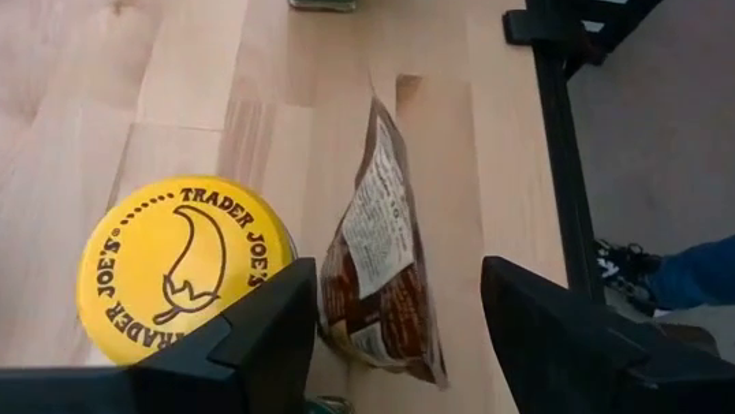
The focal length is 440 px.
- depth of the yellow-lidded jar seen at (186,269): 0.097 meters
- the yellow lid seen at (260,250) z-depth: 0.101 meters
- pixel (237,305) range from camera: 0.076 meters
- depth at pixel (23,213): 0.200 meters
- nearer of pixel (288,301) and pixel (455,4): pixel (288,301)
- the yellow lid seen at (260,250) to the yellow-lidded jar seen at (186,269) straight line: 0.017 meters
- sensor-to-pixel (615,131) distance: 1.353 meters
